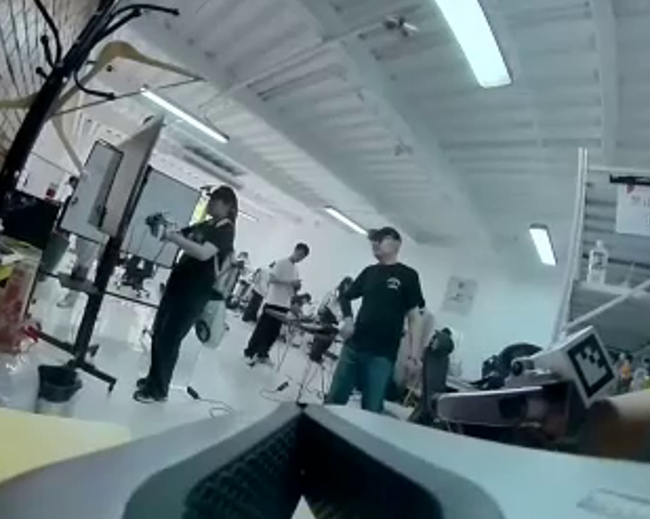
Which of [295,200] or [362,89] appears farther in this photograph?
[295,200]

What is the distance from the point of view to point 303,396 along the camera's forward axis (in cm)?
341.4

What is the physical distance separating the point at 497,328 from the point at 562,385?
4.813 meters

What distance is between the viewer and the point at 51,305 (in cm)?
259.7

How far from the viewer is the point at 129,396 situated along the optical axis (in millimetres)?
1841

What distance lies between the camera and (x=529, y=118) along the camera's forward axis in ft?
7.305

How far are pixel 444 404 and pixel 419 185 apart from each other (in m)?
4.133

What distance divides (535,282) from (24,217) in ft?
17.891

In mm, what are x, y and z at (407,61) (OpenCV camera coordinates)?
(641, -1484, 2152)

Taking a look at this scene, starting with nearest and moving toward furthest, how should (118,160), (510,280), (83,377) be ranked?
(83,377), (118,160), (510,280)

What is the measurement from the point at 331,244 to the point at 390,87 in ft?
9.742

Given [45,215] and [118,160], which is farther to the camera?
[118,160]

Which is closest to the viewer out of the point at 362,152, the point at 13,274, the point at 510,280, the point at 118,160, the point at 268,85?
the point at 13,274

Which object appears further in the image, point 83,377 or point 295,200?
point 295,200

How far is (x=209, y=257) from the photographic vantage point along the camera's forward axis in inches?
76.88

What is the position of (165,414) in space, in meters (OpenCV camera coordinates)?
(-1.029, 1.035, 1.826)

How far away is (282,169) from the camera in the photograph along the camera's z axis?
487.1 centimetres

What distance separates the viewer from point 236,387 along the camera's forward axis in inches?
113.10

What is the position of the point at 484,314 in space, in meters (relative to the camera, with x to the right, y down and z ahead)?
(2.412, 0.828, 4.578)

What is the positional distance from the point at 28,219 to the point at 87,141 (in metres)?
4.526

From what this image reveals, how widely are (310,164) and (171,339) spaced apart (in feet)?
10.851

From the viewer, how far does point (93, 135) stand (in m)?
4.440

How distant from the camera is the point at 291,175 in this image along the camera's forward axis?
487.3 centimetres
